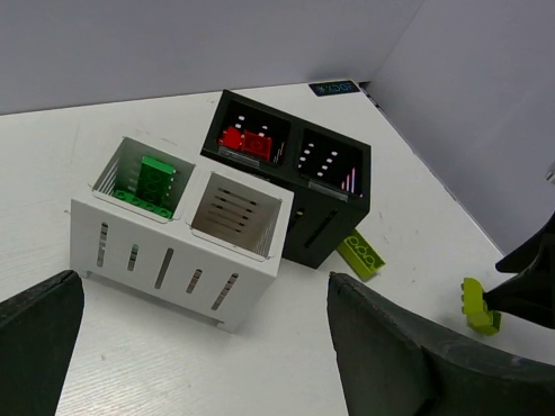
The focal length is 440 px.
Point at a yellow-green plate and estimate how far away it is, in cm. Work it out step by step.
Position in the image: (360, 254)
Opposite edges: (348, 266), (371, 247)
Apparent size = √((371 − 348)² + (266 − 247)²) = 30 px
Physical size ≈ 4.0 cm
Depth = focal length × physical size / apparent size = 440 × 4.0 / 30 = 58.7 cm
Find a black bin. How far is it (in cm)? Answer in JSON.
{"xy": [318, 228], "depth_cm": 50.7}
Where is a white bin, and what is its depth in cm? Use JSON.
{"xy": [163, 264], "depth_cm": 41.5}
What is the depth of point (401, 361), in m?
0.087
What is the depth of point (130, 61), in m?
0.591
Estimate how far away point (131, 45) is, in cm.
57.2
